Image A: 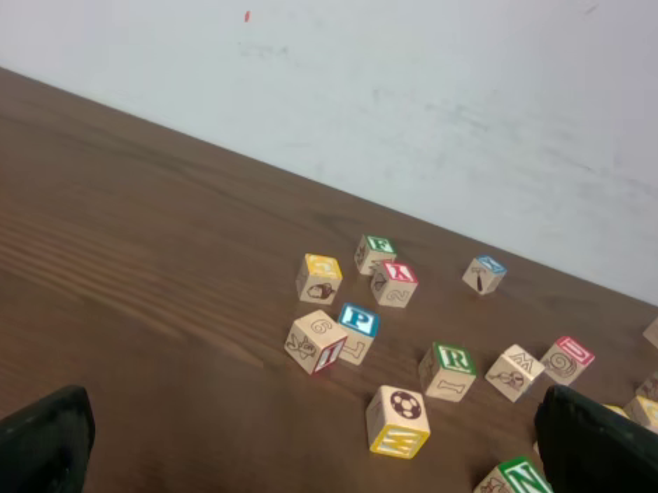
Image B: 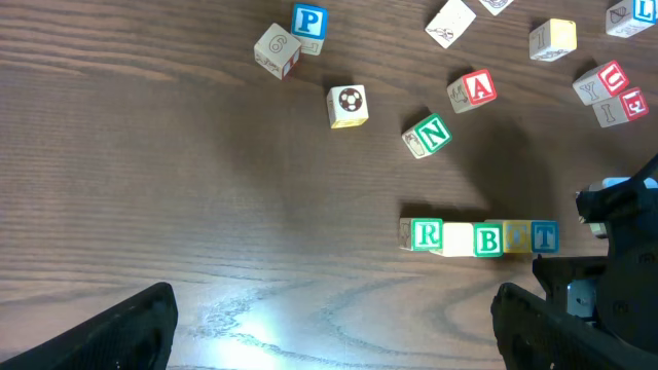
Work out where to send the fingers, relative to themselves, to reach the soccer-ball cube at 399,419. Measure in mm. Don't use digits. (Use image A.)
fifty-four millimetres right, one hundred forty-two millimetres down, one hundred thirty-four millimetres forward
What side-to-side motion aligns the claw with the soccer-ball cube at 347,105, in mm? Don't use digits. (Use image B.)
fifteen millimetres right
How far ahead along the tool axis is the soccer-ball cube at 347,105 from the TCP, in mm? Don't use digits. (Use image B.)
two hundred twenty-four millimetres
